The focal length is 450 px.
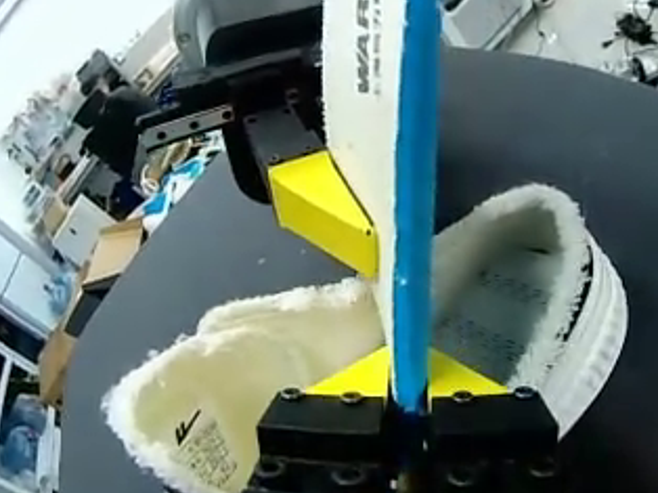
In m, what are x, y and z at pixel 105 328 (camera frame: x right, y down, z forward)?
(-0.323, 0.124, 0.574)

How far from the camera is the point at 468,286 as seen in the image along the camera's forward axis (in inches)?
7.07

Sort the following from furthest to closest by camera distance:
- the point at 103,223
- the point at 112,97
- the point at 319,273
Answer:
the point at 103,223
the point at 112,97
the point at 319,273

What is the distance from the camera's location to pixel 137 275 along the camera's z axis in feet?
1.93

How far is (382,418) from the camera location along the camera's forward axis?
0.08 m

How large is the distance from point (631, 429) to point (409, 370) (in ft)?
0.33

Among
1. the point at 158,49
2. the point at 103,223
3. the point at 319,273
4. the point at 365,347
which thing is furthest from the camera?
the point at 158,49

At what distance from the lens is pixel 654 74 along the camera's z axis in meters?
1.00

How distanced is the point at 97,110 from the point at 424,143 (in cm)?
325.4

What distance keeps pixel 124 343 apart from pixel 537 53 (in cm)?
165.8

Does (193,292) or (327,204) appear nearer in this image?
(327,204)

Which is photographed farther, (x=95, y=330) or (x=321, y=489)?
(x=95, y=330)

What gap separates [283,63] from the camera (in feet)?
0.56

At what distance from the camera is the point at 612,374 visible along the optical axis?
0.14 meters

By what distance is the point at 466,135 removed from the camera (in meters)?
0.27

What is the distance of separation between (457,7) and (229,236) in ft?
4.69

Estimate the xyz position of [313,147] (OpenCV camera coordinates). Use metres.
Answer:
(-0.005, -0.032, 0.141)

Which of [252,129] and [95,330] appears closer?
[252,129]

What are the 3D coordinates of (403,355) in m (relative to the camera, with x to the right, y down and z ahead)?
(0.015, 0.023, 0.091)

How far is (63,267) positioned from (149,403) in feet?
14.94

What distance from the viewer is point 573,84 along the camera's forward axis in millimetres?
226

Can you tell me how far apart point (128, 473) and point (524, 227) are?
380 millimetres

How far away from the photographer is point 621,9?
49.13 inches
